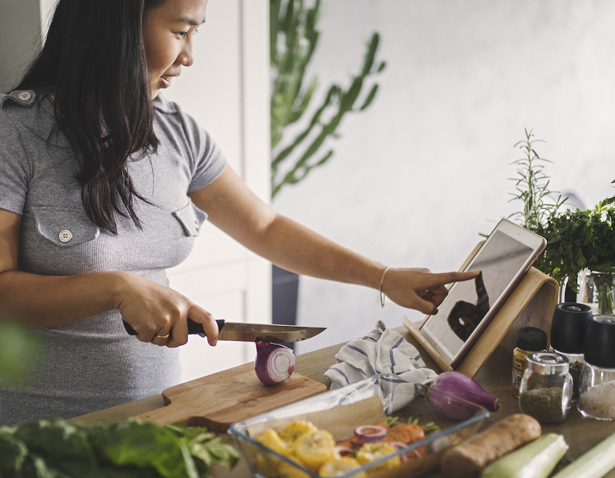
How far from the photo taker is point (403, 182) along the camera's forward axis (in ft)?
12.3

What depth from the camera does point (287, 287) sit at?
287cm

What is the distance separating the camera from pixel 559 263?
1.27m

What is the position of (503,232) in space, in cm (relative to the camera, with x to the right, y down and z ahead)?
(37, -1, 131)

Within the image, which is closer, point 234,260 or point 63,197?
point 63,197

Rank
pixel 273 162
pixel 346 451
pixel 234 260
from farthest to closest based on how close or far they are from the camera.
pixel 273 162, pixel 234 260, pixel 346 451

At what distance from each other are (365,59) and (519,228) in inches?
81.7

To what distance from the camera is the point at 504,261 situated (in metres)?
1.24

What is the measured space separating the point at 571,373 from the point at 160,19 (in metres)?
0.92

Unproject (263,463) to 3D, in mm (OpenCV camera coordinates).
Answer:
(-52, 265, 828)

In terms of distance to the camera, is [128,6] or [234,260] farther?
[234,260]

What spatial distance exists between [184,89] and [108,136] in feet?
3.35

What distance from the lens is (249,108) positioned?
7.86ft

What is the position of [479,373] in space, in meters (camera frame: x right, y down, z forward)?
(0.30, 0.24, 1.22)

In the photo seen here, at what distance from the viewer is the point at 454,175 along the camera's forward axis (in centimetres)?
401

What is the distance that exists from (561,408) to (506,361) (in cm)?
27

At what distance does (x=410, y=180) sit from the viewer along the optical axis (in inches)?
149

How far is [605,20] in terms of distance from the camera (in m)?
4.72

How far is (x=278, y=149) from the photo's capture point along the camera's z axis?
3.24m

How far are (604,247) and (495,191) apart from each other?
3.09 meters

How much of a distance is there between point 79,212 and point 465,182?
3159 millimetres

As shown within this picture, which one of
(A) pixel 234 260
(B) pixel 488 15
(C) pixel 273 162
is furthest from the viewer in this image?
(B) pixel 488 15
